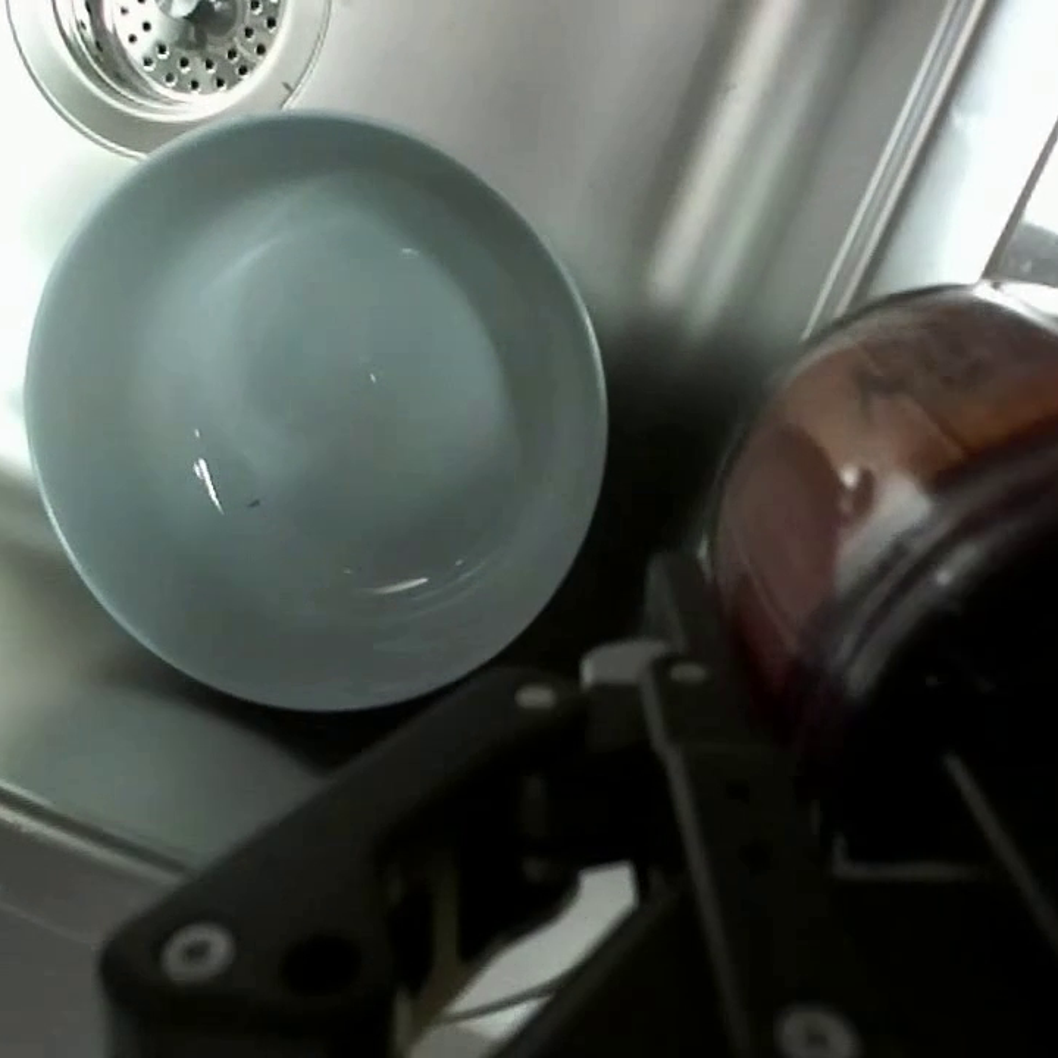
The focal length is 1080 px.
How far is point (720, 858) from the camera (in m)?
0.087
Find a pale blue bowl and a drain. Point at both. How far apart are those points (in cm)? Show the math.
Pale blue bowl: pixel (315, 384), depth: about 37.9 cm
Drain: pixel (144, 68), depth: about 37.6 cm
Offset across the image: about 12.4 cm
Depth offset = 37.9 - 37.6 = 0.3 cm
Distance = sqrt(offset across the image^2 + depth offset^2) = sqrt(12.4^2 + 0.3^2) = 12.4 cm
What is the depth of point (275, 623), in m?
0.366
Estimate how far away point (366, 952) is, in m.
0.085
